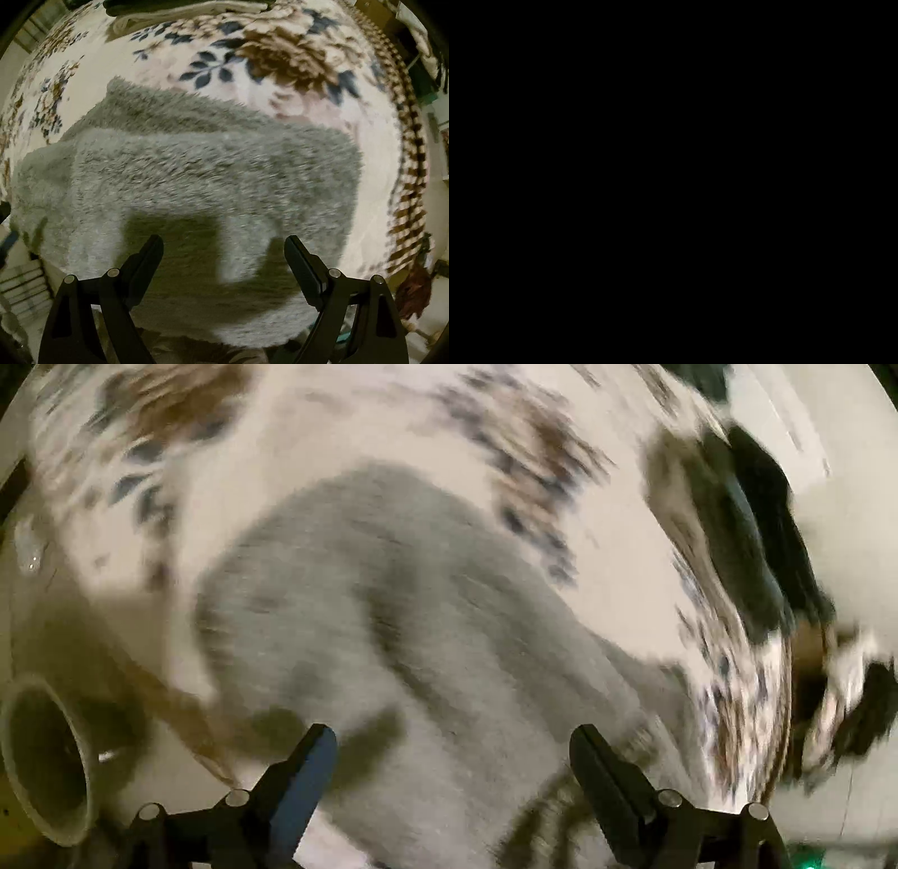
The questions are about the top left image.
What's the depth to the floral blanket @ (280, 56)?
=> ~0.20 m
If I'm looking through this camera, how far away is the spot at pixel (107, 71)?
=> ~0.20 m
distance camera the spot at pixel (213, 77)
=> ~0.20 m
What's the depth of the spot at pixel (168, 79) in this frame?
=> ~0.20 m
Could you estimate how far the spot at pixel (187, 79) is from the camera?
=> ~0.20 m
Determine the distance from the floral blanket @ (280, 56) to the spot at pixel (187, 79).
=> ~0.15 m
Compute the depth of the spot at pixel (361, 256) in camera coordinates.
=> ~0.22 m
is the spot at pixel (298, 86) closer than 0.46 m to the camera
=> yes
